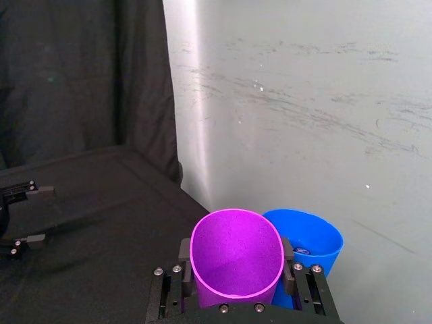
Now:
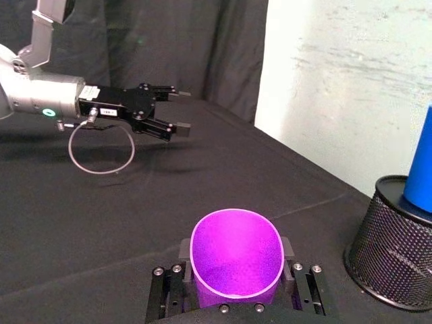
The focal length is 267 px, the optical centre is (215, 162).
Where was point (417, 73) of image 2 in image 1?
[309, 106]
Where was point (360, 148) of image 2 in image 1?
[277, 177]
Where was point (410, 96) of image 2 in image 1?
[307, 127]
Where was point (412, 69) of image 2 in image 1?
[304, 102]
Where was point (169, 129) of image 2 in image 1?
[11, 251]
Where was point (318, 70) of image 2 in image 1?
[229, 99]
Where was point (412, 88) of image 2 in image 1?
[307, 119]
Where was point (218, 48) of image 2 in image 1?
[124, 89]
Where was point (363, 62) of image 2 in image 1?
[264, 93]
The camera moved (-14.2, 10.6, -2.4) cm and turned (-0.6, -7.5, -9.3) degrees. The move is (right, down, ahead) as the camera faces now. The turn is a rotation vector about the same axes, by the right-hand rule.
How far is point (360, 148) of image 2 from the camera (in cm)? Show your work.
Same point in image 1: (277, 177)
Lens distortion: small
Without the rotation = (277, 177) rotated by (0.6, 7.5, 9.3) degrees = (312, 188)
Disparity in x = 312 - 360 = -48 px
Pixels from centre = 312 - 215 = 97 px
Depth = (focal length * move right - pixels from centre * move ahead) / disparity = (267 * (-14.2) - 97 * (-2.4)) / (-48) = (-3791.4 - (-232.8)) / (-48) = -3558.6 / (-48) = 74.1 cm
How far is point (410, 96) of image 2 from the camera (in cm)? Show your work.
Same point in image 1: (307, 127)
Lens distortion: small
Without the rotation = (307, 127) rotated by (0.6, 7.5, 9.3) degrees = (353, 141)
Disparity in x = 353 - 410 = -57 px
Pixels from centre = 353 - 215 = 138 px
Depth = (focal length * move right - pixels from centre * move ahead) / disparity = (267 * (-14.2) - 138 * (-2.4)) / (-57) = (-3791.4 - (-331.2)) / (-57) = -3460.2 / (-57) = 60.7 cm
